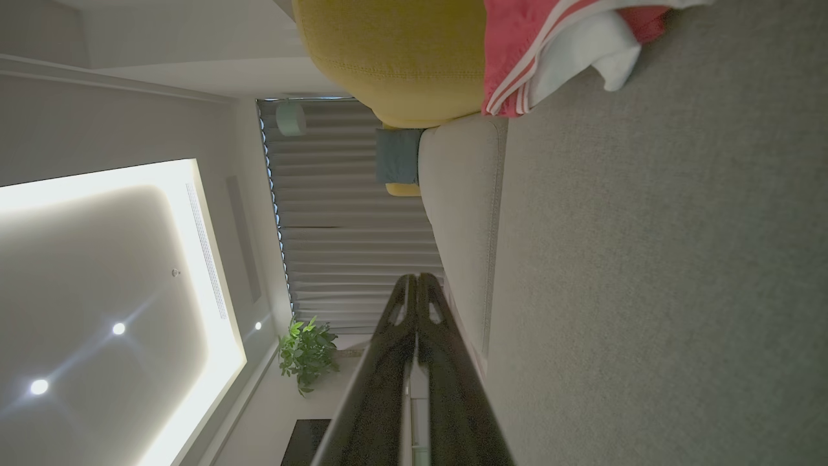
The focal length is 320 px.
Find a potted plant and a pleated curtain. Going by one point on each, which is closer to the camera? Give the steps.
Potted plant: at (307, 352), depth ≈ 365.6 cm
Pleated curtain: at (336, 246), depth ≈ 407.4 cm
Compare the depths: 365.6 < 407.4
Closer: potted plant
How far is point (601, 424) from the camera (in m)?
0.192
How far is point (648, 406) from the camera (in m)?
0.156
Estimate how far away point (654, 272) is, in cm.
15.0
